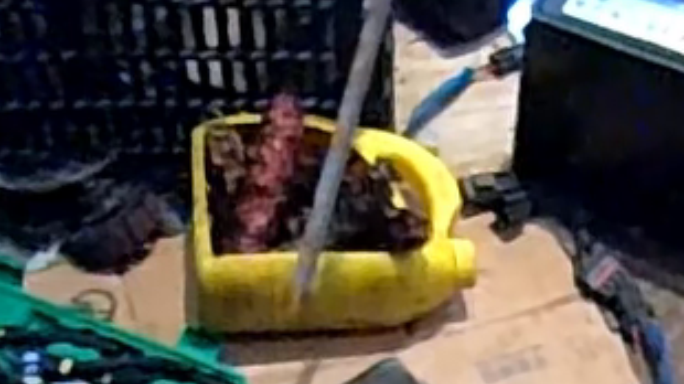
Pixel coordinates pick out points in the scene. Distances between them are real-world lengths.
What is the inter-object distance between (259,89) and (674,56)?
0.354m

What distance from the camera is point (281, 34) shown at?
3.417ft

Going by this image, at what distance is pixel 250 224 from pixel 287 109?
0.357 feet

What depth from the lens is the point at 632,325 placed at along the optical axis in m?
1.015

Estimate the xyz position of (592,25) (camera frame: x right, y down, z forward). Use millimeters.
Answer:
(198, -132, 976)

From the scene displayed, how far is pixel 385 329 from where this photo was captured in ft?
3.381

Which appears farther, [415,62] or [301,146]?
[415,62]

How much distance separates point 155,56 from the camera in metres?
1.075

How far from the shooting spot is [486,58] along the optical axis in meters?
1.260

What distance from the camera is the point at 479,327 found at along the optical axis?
1.017 meters

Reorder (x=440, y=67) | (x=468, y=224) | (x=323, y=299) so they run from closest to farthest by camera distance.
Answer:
(x=323, y=299)
(x=468, y=224)
(x=440, y=67)

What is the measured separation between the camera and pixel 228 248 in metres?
1.004

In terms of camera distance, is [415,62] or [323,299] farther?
[415,62]

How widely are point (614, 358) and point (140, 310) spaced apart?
0.392m

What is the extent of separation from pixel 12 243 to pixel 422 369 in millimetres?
378

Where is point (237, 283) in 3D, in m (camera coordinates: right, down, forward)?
(-0.081, 0.071, 0.964)

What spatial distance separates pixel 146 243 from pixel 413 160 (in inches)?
9.45

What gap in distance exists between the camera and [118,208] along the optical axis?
41.68 inches

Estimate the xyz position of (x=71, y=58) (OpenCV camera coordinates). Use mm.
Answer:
(-233, -115, 1080)

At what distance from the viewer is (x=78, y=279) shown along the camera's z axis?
1.069 metres

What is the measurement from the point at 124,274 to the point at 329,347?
18.9cm

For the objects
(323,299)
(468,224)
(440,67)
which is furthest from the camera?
(440,67)

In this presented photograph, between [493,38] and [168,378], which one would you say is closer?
[168,378]
